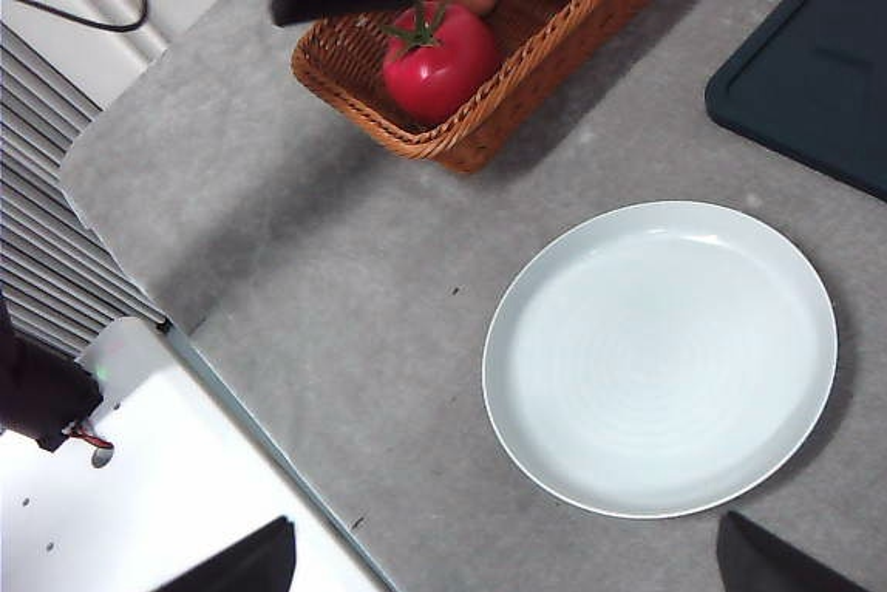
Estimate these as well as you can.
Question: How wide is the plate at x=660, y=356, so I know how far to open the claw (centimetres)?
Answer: Roughly 18.5 centimetres.

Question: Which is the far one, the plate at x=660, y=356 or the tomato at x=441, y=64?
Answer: The tomato.

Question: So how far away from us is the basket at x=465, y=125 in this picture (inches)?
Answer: Roughly 16.8 inches.

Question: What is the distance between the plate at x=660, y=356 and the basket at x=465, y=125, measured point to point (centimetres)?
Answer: Roughly 18.5 centimetres.

